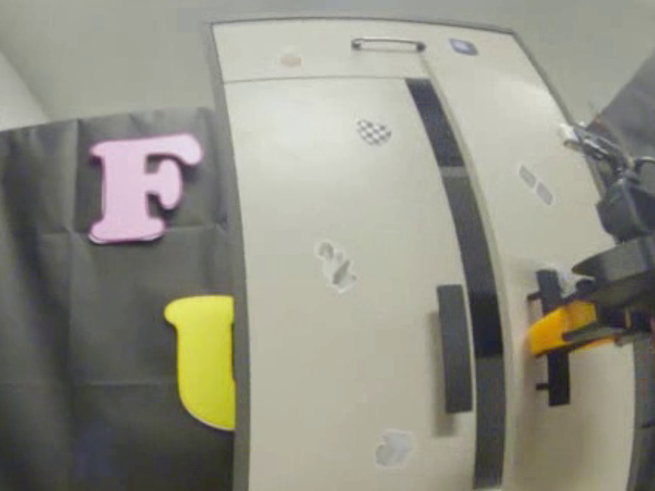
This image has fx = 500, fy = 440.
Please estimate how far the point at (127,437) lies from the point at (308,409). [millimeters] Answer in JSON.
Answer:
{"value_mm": 628}
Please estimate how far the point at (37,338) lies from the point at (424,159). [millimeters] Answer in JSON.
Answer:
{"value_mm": 914}
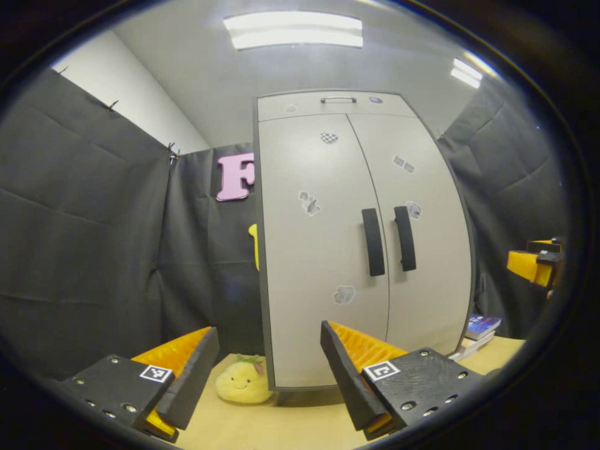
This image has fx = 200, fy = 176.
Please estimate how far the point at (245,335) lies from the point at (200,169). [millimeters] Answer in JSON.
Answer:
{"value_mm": 1174}
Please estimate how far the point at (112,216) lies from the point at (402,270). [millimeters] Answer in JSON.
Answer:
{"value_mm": 1069}
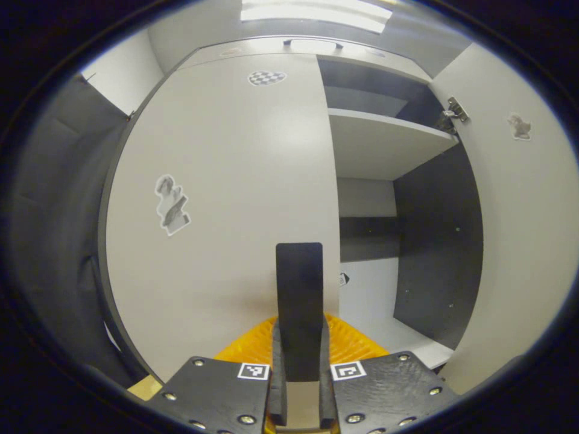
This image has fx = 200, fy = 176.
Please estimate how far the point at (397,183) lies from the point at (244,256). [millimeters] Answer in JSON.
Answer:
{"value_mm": 438}
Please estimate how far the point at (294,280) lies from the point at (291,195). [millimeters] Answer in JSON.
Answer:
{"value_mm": 84}
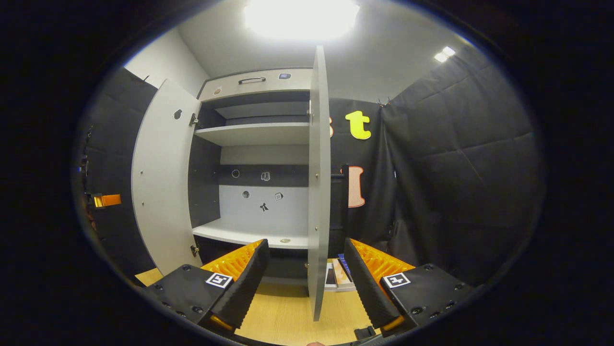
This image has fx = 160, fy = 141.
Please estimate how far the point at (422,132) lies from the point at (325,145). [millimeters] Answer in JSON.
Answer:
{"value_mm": 790}
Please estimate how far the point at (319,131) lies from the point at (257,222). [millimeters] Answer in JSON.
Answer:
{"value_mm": 638}
